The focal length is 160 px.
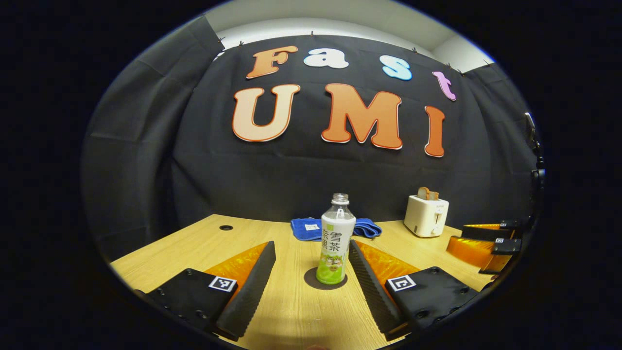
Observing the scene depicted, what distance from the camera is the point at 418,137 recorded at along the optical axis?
0.578 metres

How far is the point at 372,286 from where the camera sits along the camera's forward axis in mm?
71

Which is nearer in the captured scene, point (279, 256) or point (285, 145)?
point (279, 256)

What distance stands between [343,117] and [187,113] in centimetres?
77.6

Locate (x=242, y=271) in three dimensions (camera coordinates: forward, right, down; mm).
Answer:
(86, -50, 78)

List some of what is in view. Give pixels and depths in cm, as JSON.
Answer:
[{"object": "dark round coaster", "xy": [311, 281], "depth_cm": 24.2}]

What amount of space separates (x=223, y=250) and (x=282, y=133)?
19.38 inches

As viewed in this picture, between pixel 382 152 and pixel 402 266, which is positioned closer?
pixel 402 266

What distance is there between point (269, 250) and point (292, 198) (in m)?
0.466

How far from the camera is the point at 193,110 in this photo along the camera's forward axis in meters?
0.551

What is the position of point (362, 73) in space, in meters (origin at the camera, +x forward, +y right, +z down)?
(0.564, 0.251, -0.573)

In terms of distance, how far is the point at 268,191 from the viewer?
0.588m

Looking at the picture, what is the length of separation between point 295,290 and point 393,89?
90.6cm

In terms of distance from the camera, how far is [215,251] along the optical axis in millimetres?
307

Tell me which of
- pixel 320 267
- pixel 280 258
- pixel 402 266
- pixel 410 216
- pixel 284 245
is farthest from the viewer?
pixel 410 216

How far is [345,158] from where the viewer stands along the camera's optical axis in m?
0.576

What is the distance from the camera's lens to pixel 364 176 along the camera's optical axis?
59.3 cm

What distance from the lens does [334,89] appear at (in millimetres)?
556
